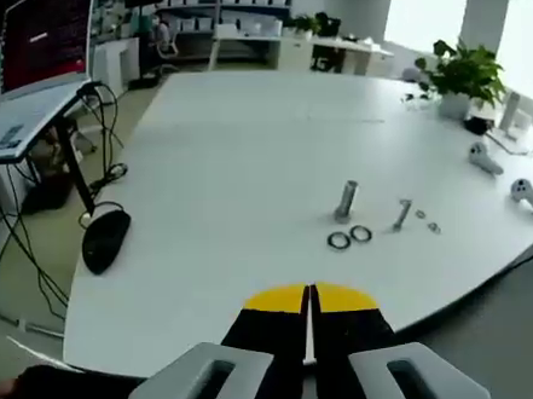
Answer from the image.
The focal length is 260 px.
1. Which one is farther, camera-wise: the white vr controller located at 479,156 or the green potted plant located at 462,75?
I'd go with the green potted plant.
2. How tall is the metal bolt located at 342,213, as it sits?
Its top is 2.5 in up.
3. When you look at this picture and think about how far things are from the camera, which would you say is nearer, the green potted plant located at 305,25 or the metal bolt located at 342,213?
It's the metal bolt.
